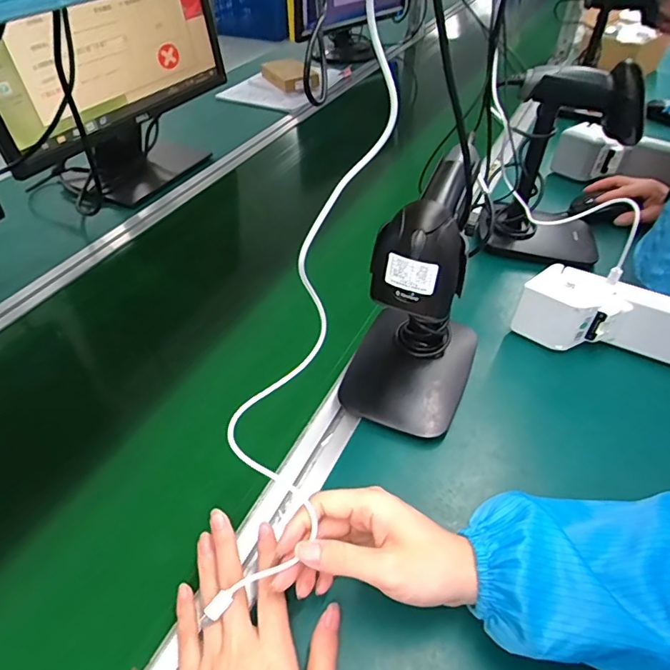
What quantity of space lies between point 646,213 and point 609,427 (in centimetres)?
41.9

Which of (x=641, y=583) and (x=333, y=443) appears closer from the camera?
(x=641, y=583)

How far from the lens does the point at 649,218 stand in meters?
0.770

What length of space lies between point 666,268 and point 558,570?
0.421 m

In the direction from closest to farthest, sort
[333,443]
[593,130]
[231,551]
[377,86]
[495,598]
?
1. [495,598]
2. [231,551]
3. [333,443]
4. [593,130]
5. [377,86]

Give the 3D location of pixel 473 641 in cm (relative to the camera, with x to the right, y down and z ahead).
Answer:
(10.4, 22.9, 37.2)

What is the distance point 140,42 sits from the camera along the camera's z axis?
82.0 centimetres

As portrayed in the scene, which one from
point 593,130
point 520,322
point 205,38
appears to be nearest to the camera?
point 520,322

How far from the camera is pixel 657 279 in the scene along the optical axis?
604 millimetres

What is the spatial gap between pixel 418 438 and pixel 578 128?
0.695m

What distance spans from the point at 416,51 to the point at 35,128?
1.375m

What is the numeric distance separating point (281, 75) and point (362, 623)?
1.233 m

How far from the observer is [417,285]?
0.382 m

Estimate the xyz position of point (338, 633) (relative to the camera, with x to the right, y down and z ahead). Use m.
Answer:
(0.002, 0.216, 0.359)

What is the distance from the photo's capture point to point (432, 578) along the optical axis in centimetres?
33.1

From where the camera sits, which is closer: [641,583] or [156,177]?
[641,583]

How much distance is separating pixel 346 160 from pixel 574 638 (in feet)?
5.647

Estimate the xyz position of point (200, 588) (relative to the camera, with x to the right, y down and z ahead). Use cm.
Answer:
(-10.1, 19.1, 37.4)

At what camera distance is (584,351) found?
0.586 meters

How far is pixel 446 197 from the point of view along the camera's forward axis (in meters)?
0.396

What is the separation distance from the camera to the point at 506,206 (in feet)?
2.524

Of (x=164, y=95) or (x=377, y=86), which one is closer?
(x=164, y=95)

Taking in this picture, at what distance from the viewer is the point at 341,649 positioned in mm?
364
